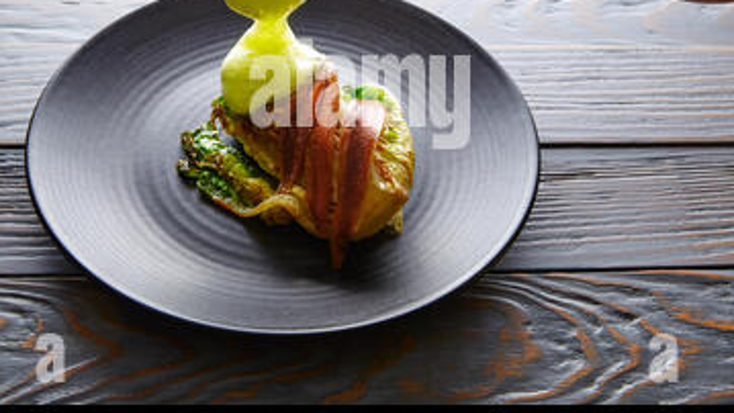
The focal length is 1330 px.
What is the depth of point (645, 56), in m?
0.843
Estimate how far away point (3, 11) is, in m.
0.835
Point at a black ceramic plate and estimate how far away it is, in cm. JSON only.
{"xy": [256, 258], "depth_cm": 67.2}
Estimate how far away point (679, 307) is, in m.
0.680
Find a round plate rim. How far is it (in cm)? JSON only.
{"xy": [324, 328], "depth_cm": 62.5}
